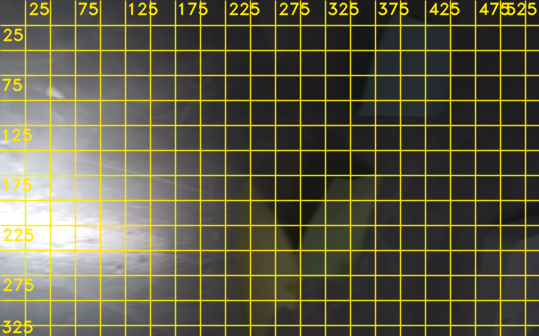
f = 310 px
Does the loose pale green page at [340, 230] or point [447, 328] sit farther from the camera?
I think point [447, 328].
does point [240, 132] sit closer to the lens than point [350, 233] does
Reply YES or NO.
YES
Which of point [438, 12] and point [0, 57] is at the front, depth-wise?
Going with point [0, 57].
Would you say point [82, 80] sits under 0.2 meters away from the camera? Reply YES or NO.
YES
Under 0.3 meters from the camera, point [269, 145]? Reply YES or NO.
YES
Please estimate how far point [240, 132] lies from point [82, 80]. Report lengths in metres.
My estimate is 0.076 meters.
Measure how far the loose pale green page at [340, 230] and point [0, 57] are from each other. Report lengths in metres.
My estimate is 0.190 meters.
